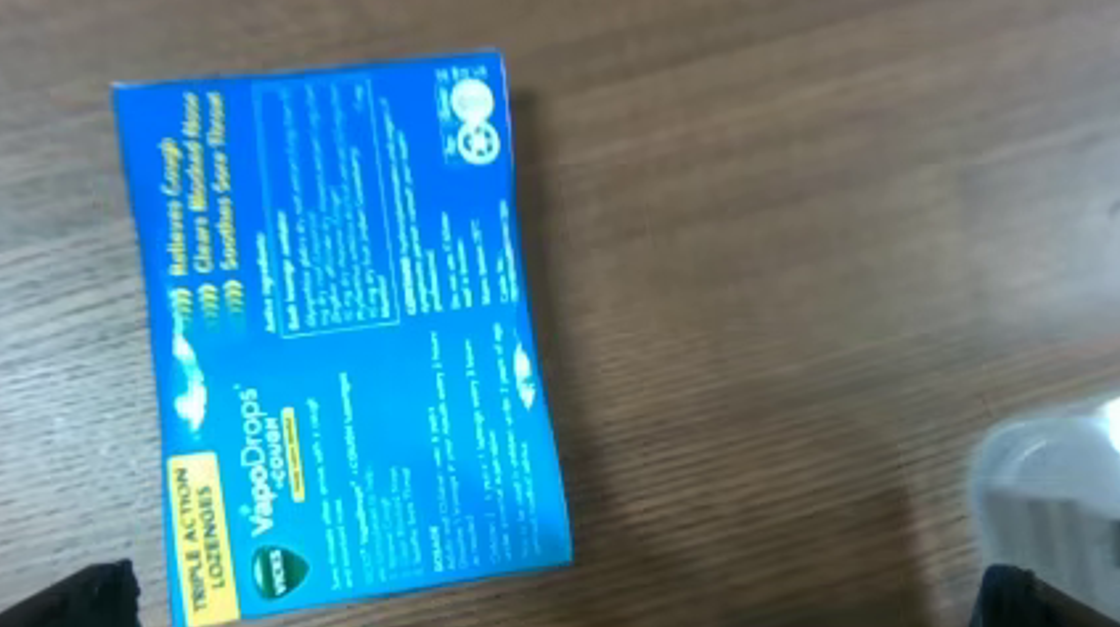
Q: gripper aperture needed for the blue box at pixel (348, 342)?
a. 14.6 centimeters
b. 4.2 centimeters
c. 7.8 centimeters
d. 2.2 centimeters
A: c. 7.8 centimeters
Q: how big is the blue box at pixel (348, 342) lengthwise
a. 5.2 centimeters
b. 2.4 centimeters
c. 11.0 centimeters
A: c. 11.0 centimeters
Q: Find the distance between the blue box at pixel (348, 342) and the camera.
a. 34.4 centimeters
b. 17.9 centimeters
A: b. 17.9 centimeters
